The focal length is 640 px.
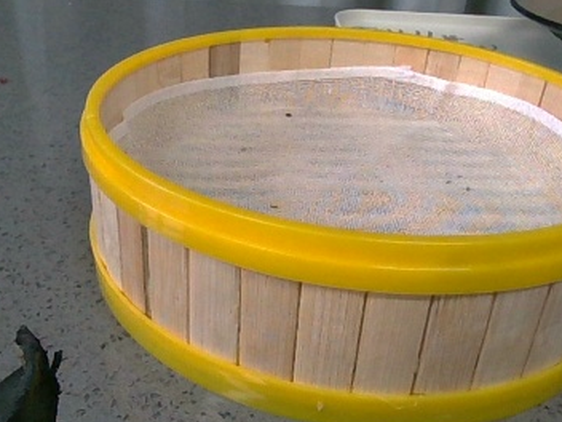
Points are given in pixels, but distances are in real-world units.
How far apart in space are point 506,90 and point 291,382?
0.209 metres

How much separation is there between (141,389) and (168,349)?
0.015m

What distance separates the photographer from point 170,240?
0.181 meters

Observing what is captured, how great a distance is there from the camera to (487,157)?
308 millimetres

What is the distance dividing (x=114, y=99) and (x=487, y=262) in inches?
6.46

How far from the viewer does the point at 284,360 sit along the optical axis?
0.183 m

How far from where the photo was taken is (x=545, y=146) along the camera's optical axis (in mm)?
300

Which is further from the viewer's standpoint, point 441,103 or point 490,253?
point 441,103

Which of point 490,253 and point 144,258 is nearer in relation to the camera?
point 490,253

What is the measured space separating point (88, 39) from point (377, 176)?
377 millimetres

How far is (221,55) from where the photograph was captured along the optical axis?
13.05 inches

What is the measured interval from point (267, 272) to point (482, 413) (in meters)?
0.083

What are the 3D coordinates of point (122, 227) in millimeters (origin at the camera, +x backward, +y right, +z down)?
(-200, -50, 5)

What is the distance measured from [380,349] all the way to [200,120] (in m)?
0.175

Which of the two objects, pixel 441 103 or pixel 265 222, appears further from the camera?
pixel 441 103

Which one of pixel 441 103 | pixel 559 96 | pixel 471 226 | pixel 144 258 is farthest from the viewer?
pixel 441 103

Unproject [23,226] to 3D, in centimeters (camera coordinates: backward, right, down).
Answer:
(-28.1, -11.5, 0.7)

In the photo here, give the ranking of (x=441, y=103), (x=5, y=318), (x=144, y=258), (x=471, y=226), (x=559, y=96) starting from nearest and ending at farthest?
1. (x=144, y=258)
2. (x=5, y=318)
3. (x=471, y=226)
4. (x=559, y=96)
5. (x=441, y=103)

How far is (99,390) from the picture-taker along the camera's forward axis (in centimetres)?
19.9

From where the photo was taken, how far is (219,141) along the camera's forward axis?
0.989ft

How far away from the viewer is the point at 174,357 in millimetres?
202

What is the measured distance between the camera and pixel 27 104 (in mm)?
408

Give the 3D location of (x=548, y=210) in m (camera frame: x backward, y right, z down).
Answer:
(-0.262, 0.108, 0.000)
